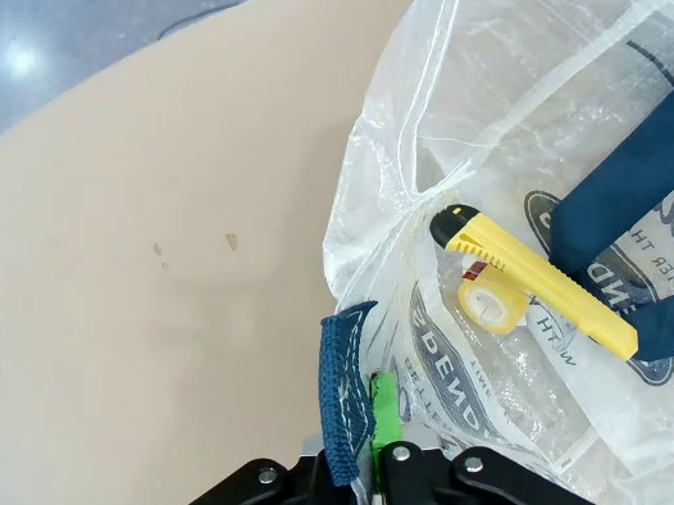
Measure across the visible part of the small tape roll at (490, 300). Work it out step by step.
Real span ≈ 4.1 cm
Opposite edges: (469, 279), (517, 324)
Apparent span = √((517 - 469)² + (324 - 279)²) = 66 px
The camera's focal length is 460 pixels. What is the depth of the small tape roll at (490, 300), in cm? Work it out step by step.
Depth = focal length · real span / apparent span = 460 · 4.1 / 66 = 28.6 cm
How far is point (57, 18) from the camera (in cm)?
109.7
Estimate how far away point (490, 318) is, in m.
0.282
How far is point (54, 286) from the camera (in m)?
0.304
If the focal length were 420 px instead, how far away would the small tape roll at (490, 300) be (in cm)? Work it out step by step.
Depth = focal length · real span / apparent span = 420 · 4.1 / 66 = 26.1 cm
